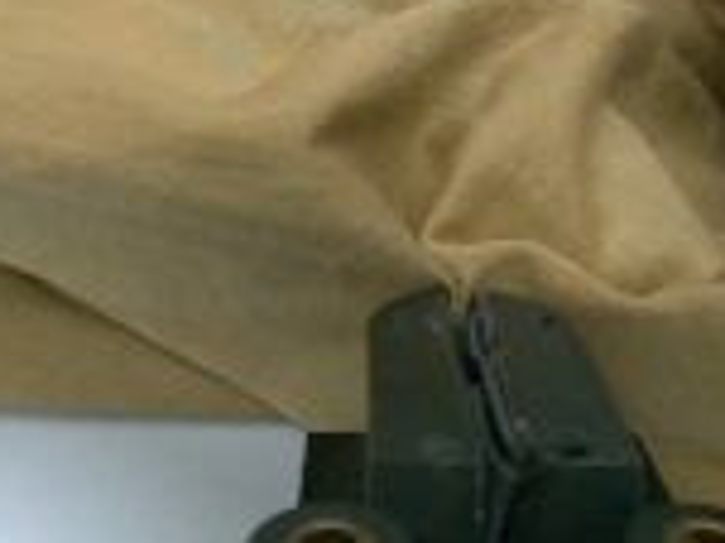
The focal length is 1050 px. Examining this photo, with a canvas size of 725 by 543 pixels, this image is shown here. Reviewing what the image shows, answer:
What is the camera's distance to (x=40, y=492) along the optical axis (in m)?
0.124

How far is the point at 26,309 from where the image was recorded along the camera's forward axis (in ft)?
0.384

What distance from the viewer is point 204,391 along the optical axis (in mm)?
118

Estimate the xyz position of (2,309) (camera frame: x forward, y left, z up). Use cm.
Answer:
(11.6, 4.0, -0.4)

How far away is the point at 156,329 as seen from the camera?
0.111 m

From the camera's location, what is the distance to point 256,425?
0.385ft

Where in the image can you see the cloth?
[79,103]

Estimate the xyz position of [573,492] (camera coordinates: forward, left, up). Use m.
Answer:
(0.074, -0.015, -0.016)

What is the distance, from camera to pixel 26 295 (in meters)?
0.118

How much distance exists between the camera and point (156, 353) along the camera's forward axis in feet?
0.390

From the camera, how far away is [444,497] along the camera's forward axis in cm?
7.5
